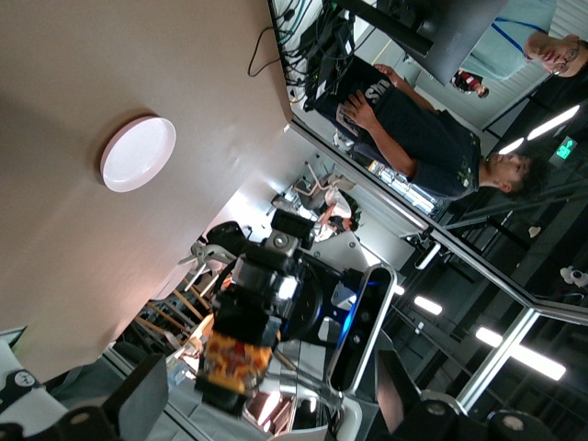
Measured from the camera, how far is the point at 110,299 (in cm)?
105.4

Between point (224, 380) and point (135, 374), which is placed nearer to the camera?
point (135, 374)

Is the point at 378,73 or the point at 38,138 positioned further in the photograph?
the point at 378,73

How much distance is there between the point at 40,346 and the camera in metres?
0.898

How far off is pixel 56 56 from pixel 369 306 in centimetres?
50.7

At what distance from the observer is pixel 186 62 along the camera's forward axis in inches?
26.63

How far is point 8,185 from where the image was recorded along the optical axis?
528 mm

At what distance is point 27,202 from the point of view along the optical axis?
57.8 cm

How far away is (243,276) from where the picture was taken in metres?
0.261

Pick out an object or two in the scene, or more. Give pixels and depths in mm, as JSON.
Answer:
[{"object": "switch", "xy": [234, 356], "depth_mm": 249}]

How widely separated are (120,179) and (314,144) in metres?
0.808

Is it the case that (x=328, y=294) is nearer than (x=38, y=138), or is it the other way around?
(x=328, y=294)

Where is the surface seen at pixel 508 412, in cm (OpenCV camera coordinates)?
(6.0, 5.3, 9.9)

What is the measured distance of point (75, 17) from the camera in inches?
18.07

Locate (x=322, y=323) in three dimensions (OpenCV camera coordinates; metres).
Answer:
(0.021, 0.084, 0.300)

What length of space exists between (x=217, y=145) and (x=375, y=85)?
0.869 m

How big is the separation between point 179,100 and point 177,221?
0.466 m

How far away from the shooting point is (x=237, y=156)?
1171 millimetres
